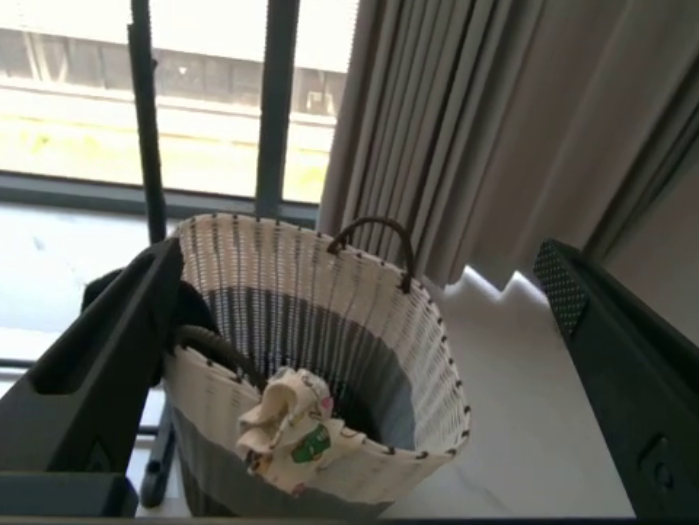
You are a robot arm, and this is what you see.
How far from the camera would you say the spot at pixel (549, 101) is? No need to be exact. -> Maybe 44 in.
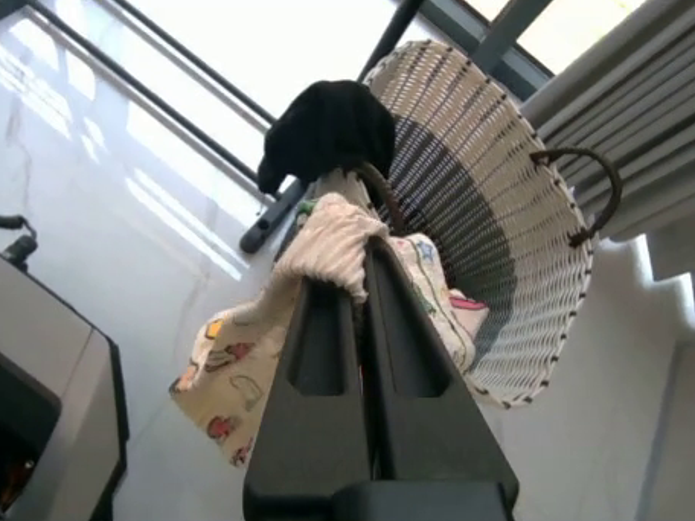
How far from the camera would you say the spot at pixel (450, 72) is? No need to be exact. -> Maybe 34 in.
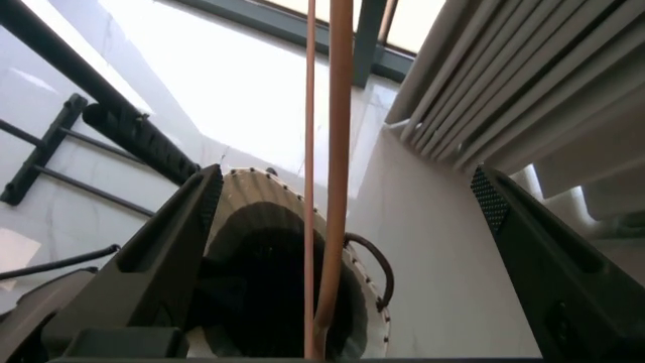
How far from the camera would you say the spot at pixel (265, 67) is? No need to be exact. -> Maybe 43 in.
